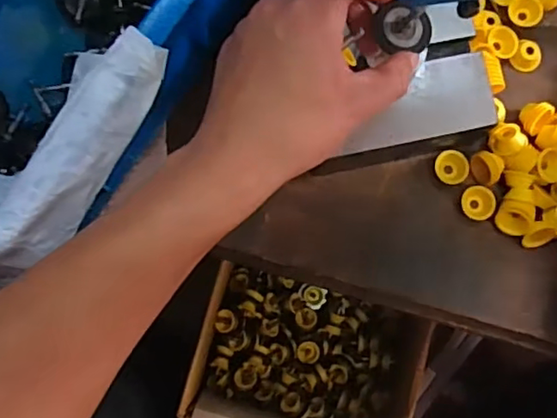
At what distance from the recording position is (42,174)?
28.1 centimetres

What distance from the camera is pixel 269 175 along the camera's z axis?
27.8cm

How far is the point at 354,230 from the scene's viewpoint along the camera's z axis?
421mm

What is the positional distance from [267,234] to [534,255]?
7.63 inches

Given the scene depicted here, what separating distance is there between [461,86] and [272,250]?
17.1 cm

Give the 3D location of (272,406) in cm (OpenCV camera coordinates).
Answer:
(-0.6, 22.3, 65.3)

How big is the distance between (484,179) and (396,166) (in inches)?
2.49

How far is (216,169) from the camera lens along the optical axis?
0.268 m

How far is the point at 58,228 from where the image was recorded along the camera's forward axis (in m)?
0.292

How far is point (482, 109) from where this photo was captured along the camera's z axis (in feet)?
1.244

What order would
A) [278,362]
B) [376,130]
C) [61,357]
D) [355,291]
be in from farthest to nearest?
[278,362]
[355,291]
[376,130]
[61,357]

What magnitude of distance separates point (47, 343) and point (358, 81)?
19.0 cm

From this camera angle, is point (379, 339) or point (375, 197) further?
point (379, 339)

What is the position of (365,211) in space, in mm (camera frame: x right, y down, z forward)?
(64, 2, 421)

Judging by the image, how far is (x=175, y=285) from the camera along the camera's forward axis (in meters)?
0.287

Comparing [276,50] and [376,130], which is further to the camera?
[376,130]

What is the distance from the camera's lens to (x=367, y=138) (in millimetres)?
377

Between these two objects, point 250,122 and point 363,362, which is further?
point 363,362

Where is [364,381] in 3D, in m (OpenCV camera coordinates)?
(0.099, 0.199, 0.664)

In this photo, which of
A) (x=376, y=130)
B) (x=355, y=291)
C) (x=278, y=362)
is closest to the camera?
(x=376, y=130)

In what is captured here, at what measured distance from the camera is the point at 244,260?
415 mm

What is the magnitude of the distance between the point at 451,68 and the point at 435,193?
3.54 inches

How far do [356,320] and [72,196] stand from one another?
0.464m
